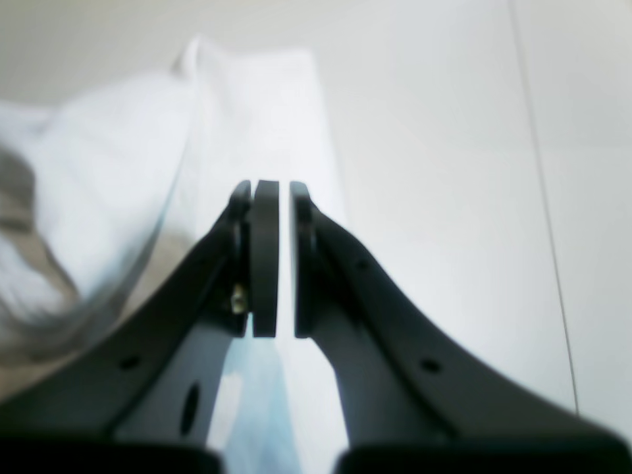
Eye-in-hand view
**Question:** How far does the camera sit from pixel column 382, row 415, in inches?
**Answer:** 2.5

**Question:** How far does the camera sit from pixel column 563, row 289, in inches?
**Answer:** 11.5

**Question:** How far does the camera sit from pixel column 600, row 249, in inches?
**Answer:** 12.4

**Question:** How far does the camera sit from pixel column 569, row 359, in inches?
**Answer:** 10.8

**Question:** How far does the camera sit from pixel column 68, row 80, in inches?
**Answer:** 8.8

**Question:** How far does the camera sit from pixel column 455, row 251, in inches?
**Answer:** 10.8

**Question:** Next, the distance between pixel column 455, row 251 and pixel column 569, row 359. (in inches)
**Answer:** 4.4

